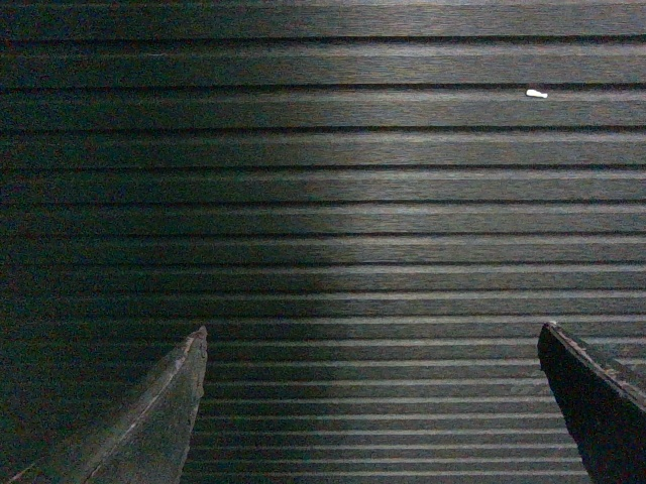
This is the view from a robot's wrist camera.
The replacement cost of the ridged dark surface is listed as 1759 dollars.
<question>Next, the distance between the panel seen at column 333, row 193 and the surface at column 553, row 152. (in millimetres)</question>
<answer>About 131 millimetres.</answer>
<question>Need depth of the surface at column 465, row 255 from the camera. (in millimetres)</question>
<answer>About 271 millimetres.</answer>
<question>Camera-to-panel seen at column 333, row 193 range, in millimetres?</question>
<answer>About 246 millimetres.</answer>
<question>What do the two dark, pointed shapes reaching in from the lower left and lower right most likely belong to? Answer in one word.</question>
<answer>Gripper</answer>
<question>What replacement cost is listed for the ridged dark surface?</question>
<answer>1759 dollars</answer>
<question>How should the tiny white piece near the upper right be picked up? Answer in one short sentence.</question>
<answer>Pinch it gently with the fingertips, since it is very small.</answer>
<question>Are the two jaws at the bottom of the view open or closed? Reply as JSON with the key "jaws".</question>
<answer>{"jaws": "open"}</answer>
